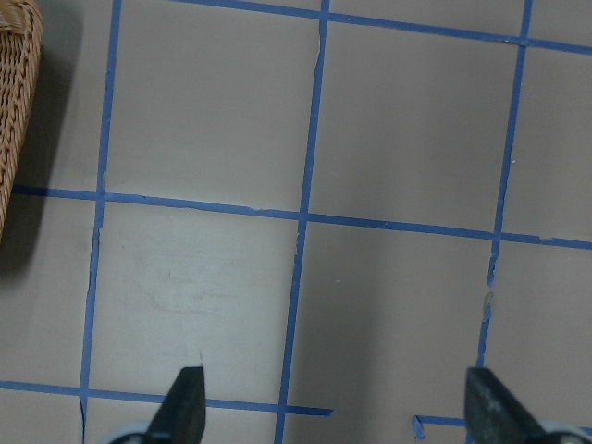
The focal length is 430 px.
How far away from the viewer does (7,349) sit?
0.51m

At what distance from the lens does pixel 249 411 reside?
52.9 centimetres

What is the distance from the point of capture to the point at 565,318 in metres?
0.54

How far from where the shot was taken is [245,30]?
0.51m

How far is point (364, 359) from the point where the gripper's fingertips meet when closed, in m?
0.40

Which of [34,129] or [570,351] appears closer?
[34,129]

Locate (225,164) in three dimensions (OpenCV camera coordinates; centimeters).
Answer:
(-8.7, -7.1, 51.2)

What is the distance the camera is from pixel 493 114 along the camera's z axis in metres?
0.52

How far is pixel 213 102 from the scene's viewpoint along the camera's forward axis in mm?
507

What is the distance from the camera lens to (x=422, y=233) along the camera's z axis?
0.53 m

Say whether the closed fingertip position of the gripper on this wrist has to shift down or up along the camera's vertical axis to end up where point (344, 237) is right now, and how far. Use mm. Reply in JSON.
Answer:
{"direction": "up", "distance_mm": 41}

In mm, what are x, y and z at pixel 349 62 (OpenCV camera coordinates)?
(61, -193, 512)

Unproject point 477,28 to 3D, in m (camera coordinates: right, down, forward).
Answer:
(0.216, -0.236, 0.517)

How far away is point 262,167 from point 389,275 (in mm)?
204

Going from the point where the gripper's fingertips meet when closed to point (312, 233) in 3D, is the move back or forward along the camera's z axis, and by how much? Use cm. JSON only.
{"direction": "forward", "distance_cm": 36.1}

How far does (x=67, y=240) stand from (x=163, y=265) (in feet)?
0.38

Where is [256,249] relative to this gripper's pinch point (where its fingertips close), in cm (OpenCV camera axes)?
(-6.3, -2.7, 35.9)

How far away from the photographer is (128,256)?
20.17 inches

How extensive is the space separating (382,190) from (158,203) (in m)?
0.27

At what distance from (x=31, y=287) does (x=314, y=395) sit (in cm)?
36.4

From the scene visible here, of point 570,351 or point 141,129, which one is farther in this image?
point 570,351

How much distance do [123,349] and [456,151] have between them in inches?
18.51

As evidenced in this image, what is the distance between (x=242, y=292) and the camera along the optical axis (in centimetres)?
52.1

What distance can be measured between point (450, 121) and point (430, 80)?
54 mm
